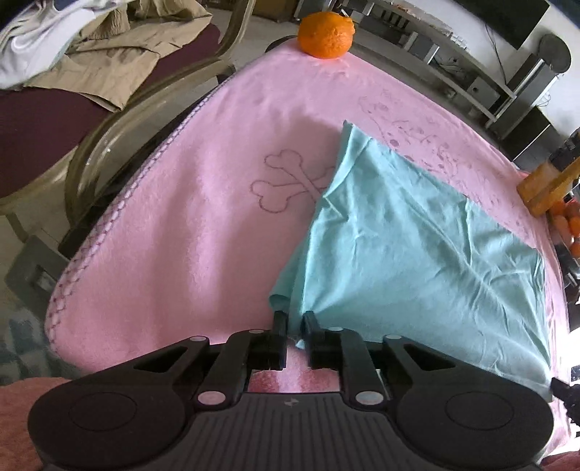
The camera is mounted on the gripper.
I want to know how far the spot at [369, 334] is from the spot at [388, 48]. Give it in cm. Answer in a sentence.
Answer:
I'd say 231.5 cm.
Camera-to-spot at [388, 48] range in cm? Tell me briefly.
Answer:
Estimated at 157.5 cm.
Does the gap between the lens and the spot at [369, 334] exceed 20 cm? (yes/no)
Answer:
No
